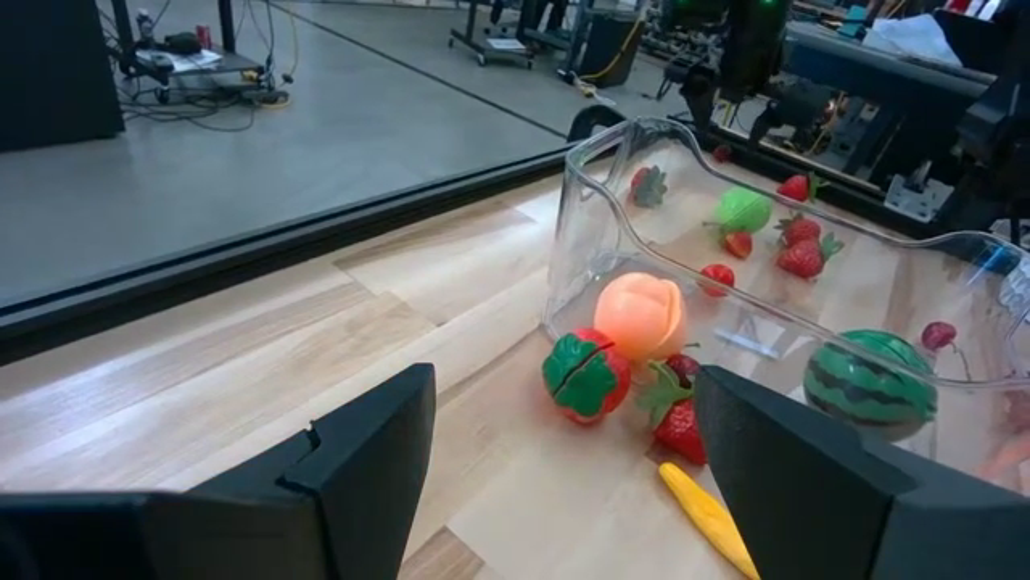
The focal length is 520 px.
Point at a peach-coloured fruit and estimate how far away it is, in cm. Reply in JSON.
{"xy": [641, 314], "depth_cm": 27.5}
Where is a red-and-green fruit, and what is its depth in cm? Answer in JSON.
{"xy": [586, 376], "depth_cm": 26.3}
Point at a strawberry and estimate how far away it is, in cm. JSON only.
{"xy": [681, 430], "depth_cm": 27.4}
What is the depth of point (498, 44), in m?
3.455
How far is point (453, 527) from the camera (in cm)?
23.3
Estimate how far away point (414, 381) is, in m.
0.095
